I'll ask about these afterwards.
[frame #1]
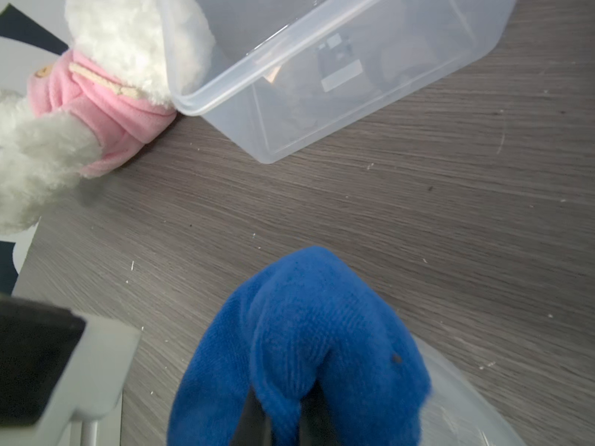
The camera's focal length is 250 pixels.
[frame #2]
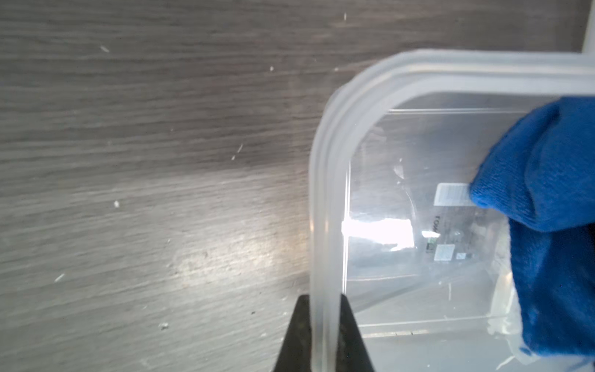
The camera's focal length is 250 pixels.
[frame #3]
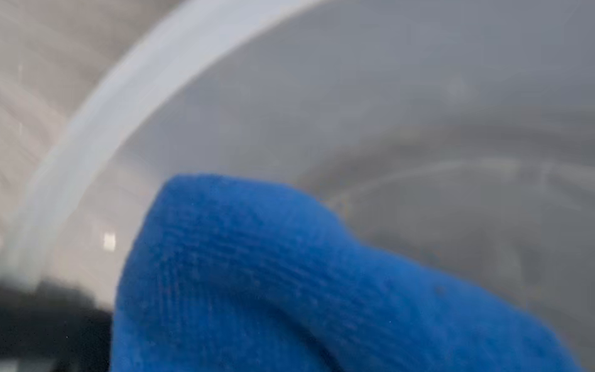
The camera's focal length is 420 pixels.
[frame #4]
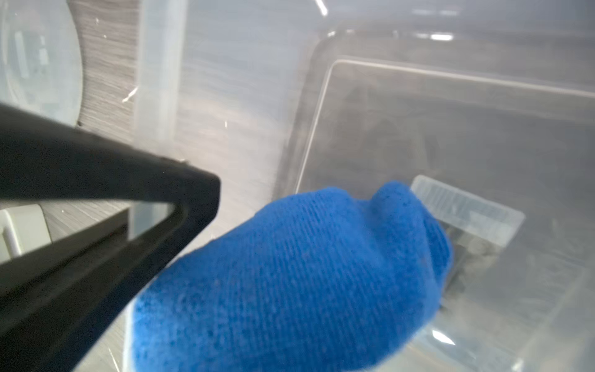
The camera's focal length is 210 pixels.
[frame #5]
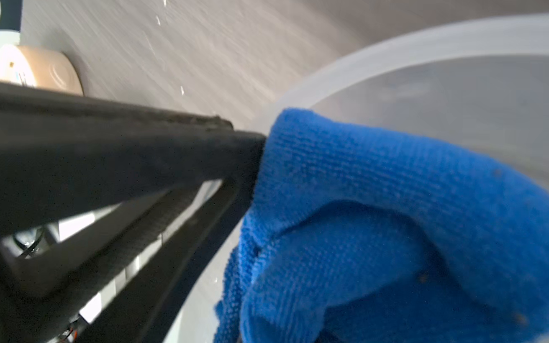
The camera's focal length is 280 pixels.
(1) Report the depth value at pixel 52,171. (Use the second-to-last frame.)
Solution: 3.7 cm.
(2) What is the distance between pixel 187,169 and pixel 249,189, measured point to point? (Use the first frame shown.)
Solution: 9.0 cm.
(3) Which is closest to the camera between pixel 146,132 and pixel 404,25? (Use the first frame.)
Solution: Pixel 404,25.
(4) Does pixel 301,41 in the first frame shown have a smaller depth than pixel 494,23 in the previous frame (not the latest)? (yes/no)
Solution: No.
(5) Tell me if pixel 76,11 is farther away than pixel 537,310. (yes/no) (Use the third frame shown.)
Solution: Yes.
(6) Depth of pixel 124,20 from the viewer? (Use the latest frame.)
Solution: 24.9 cm.
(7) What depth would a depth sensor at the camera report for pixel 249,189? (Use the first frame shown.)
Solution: 24.0 cm.
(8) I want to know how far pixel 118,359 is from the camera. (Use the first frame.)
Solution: 8.6 cm.
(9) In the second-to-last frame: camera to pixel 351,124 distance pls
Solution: 9.8 cm.
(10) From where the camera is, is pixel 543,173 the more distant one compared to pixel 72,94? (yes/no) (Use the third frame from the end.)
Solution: No.
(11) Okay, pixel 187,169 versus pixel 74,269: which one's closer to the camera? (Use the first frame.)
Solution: Pixel 187,169.
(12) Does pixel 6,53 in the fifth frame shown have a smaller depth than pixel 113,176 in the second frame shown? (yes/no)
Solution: No.
